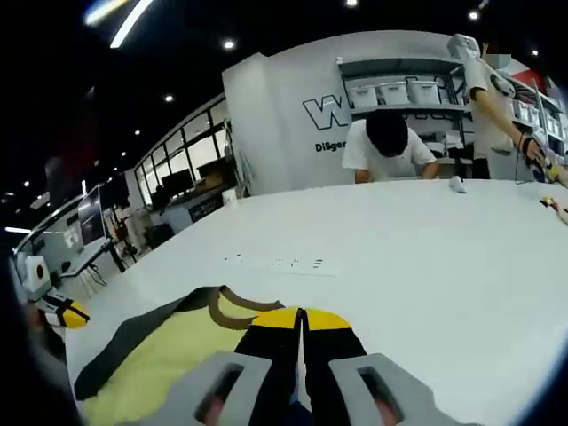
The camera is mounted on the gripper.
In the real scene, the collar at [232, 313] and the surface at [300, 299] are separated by 9.8 cm, point to point.
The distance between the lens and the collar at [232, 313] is 22.7 cm.
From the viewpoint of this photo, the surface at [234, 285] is 29.2 cm away.
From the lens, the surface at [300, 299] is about 24.0 cm away.
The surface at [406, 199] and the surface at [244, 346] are 57.0 cm apart.
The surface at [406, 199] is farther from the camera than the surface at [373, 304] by 28.9 cm.
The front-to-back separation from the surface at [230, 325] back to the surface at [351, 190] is 45.4 cm.
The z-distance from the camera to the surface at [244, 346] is 6.5 cm.
